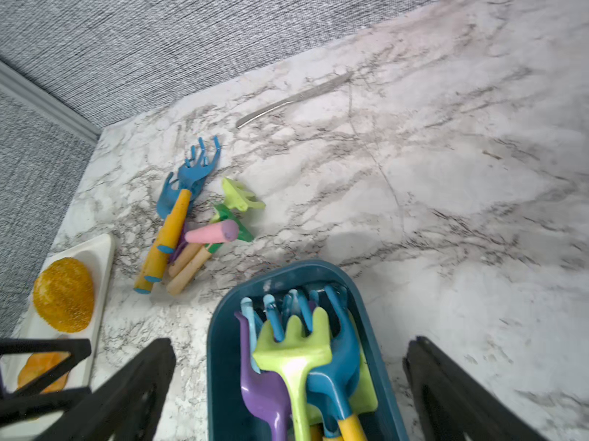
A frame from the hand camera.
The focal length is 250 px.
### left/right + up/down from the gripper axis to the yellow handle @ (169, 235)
Left: 188 mm / down: 111 mm

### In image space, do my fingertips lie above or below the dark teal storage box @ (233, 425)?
Above

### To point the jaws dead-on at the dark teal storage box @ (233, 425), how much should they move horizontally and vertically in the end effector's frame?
Left: 55 mm / down: 191 mm

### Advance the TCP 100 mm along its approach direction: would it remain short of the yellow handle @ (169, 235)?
Yes

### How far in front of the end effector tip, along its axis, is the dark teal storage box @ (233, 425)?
66 mm

